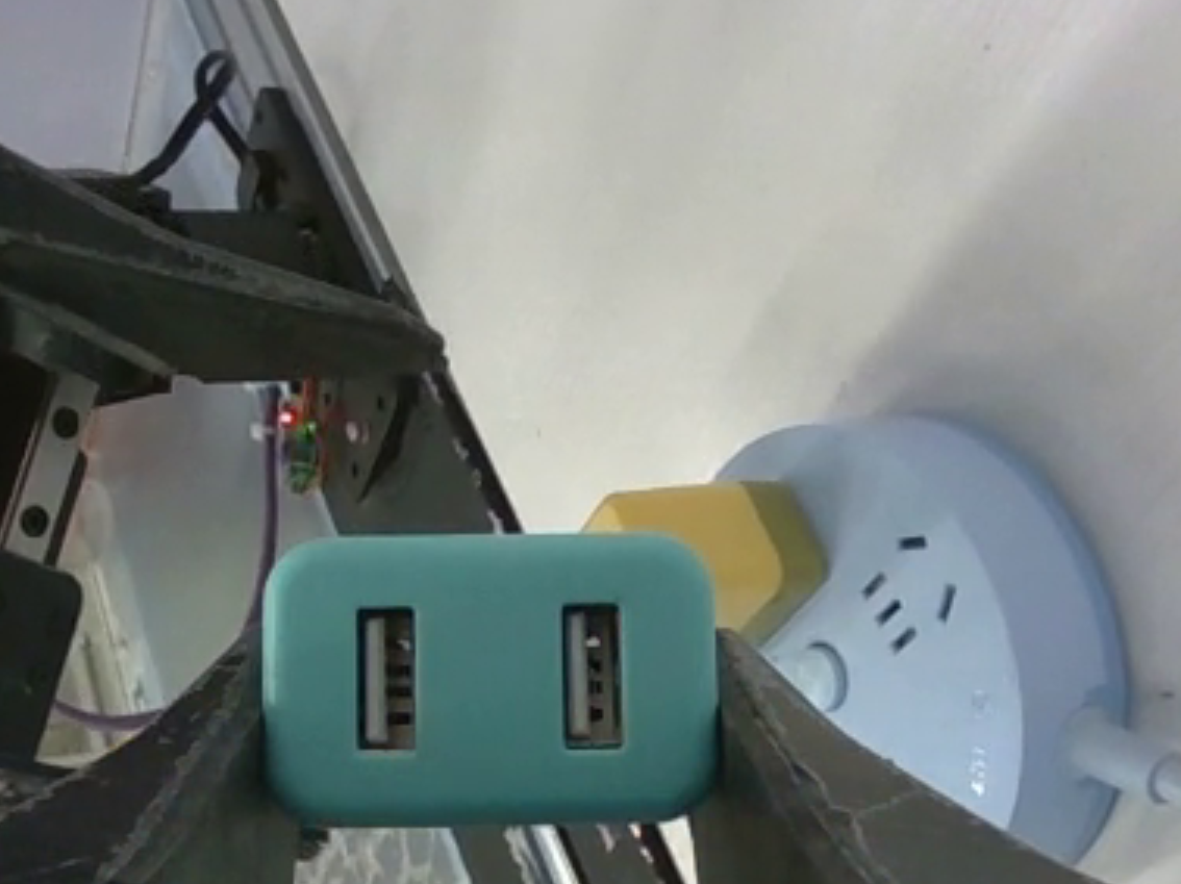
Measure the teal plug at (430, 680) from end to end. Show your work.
Physical size ~ 3.9 cm
Opposite edges: (264, 682), (714, 677)
Size in the image = sqrt((714 - 264)**2 + (682 - 677)**2) = 450 px
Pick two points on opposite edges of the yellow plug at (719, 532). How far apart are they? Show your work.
Physical size ~ 3.9 cm
Opposite edges: (657, 488), (807, 595)
Size in the image = sqrt((807 - 657)**2 + (595 - 488)**2) = 184 px
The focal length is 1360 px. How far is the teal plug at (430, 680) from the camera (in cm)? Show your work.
Distance = focal length * physical size / size in the image = 1360 * 3.9 / 450 = 11.8 cm
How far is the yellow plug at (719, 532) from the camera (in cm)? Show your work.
Distance = focal length * physical size / size in the image = 1360 * 3.9 / 184 = 28.8 cm
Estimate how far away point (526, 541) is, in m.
0.121
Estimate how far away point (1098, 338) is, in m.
0.253
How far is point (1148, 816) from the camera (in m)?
0.252
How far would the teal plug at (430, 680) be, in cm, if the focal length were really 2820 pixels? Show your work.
Distance = focal length * physical size / size in the image = 2820 * 3.9 / 450 = 24.4 cm
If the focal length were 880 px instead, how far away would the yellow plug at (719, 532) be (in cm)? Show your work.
Distance = focal length * physical size / size in the image = 880 * 3.9 / 184 = 18.7 cm
